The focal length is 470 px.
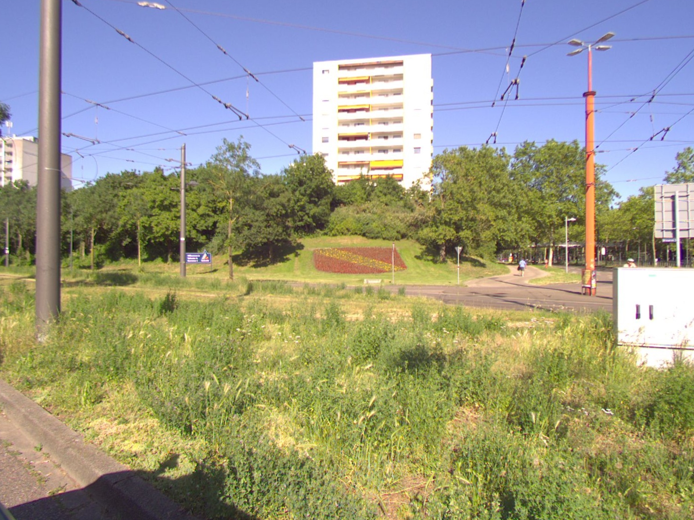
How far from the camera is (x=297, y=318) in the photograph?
34.8 feet

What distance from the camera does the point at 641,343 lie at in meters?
6.58

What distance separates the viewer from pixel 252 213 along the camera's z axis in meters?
44.3

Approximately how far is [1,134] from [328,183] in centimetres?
3804

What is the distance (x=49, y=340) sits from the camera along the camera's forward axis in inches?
256

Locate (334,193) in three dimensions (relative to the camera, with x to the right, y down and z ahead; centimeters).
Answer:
(-155, -790, 5696)

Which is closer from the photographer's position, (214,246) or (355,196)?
(214,246)

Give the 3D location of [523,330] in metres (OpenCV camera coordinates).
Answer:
(3.65, 1.43, 9.79)

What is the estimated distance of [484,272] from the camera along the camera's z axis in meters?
48.1

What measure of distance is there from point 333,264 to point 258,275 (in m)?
7.31

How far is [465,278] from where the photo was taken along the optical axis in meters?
43.6

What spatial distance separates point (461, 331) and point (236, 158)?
19.9 m

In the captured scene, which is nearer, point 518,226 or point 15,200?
point 15,200

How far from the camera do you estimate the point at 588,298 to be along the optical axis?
74.1ft

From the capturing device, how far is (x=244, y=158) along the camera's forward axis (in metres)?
24.4

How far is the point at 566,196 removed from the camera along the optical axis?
68.7 meters

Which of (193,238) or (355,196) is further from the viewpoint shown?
(355,196)

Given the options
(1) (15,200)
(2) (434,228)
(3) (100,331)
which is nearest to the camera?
(3) (100,331)

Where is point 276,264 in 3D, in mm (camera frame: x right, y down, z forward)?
(-7150, 470, 47330)

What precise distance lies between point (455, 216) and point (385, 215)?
44.5 feet

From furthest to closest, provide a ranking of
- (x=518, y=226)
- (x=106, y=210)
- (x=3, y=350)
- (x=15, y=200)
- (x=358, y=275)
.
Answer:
(x=518, y=226), (x=15, y=200), (x=358, y=275), (x=106, y=210), (x=3, y=350)

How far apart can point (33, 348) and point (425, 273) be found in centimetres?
3979

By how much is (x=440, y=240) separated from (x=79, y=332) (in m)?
39.3
